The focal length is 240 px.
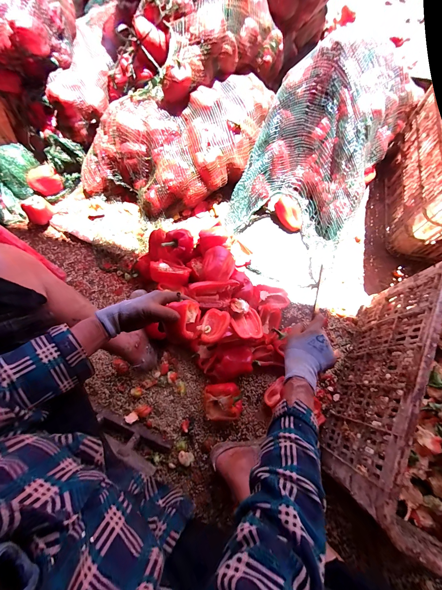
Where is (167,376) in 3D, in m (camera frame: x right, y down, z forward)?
(-0.151, 0.233, 0.683)

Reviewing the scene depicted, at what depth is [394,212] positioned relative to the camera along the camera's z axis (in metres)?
0.820

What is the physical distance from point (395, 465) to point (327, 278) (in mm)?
530

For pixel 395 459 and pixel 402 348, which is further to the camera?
pixel 402 348

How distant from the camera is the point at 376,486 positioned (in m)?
0.375

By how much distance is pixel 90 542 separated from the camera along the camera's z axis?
21.2 centimetres

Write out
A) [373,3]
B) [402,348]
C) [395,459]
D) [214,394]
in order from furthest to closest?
[373,3], [214,394], [402,348], [395,459]

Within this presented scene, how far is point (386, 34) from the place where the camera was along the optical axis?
1.304 meters

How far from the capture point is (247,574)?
0.203m

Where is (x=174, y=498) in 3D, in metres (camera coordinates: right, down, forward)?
(-0.071, 0.313, 0.370)

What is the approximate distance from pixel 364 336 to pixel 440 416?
225mm

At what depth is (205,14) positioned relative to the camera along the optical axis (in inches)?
27.60

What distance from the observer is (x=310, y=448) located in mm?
320

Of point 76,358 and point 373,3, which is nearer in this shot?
point 76,358

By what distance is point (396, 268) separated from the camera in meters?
0.801

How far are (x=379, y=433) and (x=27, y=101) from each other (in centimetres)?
143.8

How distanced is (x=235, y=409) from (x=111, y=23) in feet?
4.656

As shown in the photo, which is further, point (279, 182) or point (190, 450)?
point (279, 182)

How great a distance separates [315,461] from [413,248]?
753mm

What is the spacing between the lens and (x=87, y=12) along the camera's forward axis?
3.015 ft

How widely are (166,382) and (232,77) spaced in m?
1.035

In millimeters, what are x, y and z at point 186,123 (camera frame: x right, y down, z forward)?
(-113, -557, 781)

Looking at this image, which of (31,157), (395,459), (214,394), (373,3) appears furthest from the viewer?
(373,3)
